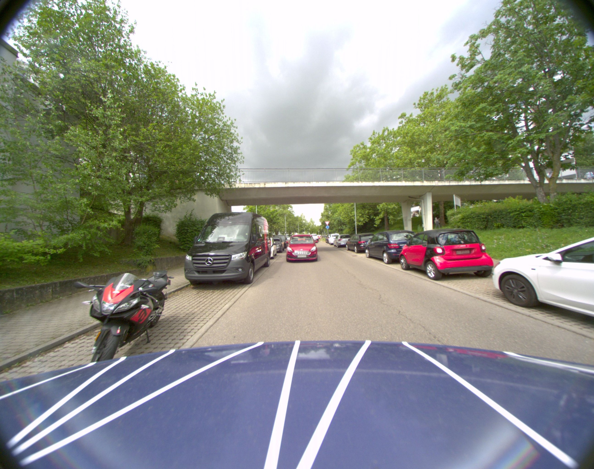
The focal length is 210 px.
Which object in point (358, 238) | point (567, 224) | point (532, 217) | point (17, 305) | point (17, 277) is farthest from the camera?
point (358, 238)

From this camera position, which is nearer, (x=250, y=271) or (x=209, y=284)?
(x=209, y=284)

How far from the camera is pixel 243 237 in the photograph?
8.15m

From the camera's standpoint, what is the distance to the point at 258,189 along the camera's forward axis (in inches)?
659

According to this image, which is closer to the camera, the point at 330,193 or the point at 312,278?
the point at 312,278

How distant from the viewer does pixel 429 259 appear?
6.63 m

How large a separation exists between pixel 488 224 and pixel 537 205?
2.14 metres

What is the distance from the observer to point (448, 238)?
246 inches

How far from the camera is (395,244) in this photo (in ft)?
31.6

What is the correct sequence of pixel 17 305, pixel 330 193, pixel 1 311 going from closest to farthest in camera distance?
pixel 1 311
pixel 17 305
pixel 330 193

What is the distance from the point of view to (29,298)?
15.8 feet

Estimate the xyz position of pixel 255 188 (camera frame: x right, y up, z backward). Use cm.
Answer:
(-342, 382, -1666)

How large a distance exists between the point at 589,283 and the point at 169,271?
12.7 m

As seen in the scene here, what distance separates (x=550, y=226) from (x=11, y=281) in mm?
18390

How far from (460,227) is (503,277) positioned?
11.3m

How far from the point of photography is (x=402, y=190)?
60.8 feet

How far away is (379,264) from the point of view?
35.6 feet

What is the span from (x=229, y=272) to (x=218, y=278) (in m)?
0.40

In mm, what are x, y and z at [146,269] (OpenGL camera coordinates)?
(-6197, -1337, -8530)

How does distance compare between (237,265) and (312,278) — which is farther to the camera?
(312,278)

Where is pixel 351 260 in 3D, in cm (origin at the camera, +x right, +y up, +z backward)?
(342, -149, -1344)

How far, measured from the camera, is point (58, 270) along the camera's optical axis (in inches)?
259

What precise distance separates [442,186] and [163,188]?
20919 millimetres
